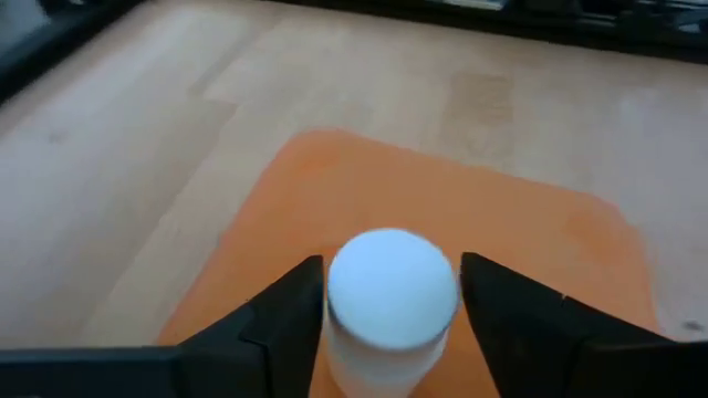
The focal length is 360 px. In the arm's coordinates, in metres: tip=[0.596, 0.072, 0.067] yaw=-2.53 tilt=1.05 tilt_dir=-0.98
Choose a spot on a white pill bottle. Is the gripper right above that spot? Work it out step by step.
White pill bottle: pixel (389, 310)
Spot straight below the gripper: (390, 264)
Gap right in the picture ~ -0.002 m
Gap up in the picture ~ -0.018 m
Picture right, in the arm's axes = (cos(yaw), sin(yaw)) = (cos(-2.53), sin(-2.53)) = (-0.819, -0.574)
Picture up, in the arm's axes = (-sin(yaw), cos(yaw)) = (0.574, -0.819)
Move = gap right * picture right + gap up * picture up = -0.002 * (-0.819, -0.574) + (-0.018) * (0.574, -0.819) = (-0.009, 0.016) m
Target = tip + move = (0.596, 0.072) + (-0.009, 0.016) = (0.587, 0.088) m
Distance to move = sqrt((-0.009)**2 + 0.016**2) = 0.018 m
Lined up (within 0.02 m)? 0.018 < 0.02, so yes
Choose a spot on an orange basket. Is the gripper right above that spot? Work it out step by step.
Orange basket: pixel (520, 231)
Spot straight below the gripper: (390, 264)
Gap right in the picture ~ 0.082 m
Gap up in the picture ~ 0.057 m
Picture right, in the arm's axes = (cos(yaw), sin(yaw)) = (cos(-2.53), sin(-2.53)) = (-0.819, -0.574)
Picture up, in the arm's axes = (-sin(yaw), cos(yaw)) = (0.574, -0.819)
Move = gap right * picture right + gap up * picture up = 0.082 * (-0.819, -0.574) + 0.057 * (0.574, -0.819) = (-0.034, -0.094) m
Target = tip + move = (0.596, 0.072) + (-0.034, -0.094) = (0.562, -0.022) m
Distance to move = sqrt((-0.034)**2 + (-0.094)**2) = 0.100 m
Lined up (within 0.02 m)? 0.100 >= 0.02, so no
